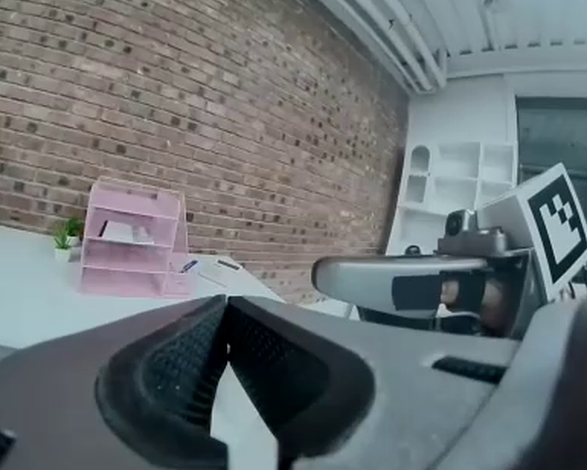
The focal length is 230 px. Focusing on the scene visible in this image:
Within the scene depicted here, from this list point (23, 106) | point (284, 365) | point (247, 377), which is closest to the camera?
point (284, 365)

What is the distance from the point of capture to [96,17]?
402 millimetres

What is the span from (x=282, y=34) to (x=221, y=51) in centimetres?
45.4

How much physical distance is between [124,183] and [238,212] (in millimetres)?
577

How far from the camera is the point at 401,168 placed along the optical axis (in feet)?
8.086

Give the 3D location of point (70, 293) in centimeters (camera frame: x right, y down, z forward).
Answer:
(-52.6, 18.2, 40.3)

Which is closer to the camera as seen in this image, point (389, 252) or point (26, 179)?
point (26, 179)

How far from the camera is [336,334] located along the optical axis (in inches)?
3.03

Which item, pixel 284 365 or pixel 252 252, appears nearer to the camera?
pixel 284 365

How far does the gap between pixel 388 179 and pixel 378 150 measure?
0.357 metres

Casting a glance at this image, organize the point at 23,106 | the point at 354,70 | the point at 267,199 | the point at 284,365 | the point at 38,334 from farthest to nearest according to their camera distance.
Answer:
the point at 354,70 → the point at 267,199 → the point at 23,106 → the point at 38,334 → the point at 284,365

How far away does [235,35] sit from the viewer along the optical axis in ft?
2.751

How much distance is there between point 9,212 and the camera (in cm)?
42.7

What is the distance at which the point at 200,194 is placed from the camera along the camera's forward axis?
971 mm

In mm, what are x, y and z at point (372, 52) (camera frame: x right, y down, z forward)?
(822, -1549, 1710)

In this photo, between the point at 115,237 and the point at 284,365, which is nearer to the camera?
the point at 284,365

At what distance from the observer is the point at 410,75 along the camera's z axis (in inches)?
75.87

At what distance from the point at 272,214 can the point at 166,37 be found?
3.433 feet

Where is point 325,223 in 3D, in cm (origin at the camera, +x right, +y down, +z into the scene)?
(22.6, -7.8, 168.6)

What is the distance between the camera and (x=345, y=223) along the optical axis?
6.148 ft

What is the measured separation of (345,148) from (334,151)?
13.7cm

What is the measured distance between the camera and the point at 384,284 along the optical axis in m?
0.133

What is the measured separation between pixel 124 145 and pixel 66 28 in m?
0.548
